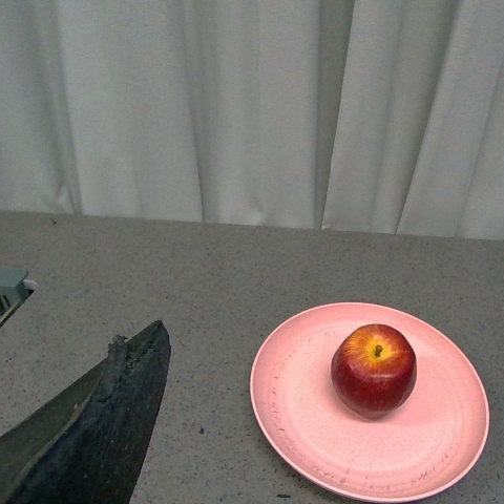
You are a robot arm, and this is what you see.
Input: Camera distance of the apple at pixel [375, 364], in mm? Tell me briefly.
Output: Looking through the camera, the apple at pixel [375, 364] is about 370 mm away.
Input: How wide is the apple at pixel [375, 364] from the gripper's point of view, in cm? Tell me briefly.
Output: Edge to edge, the apple at pixel [375, 364] spans 8.2 cm.
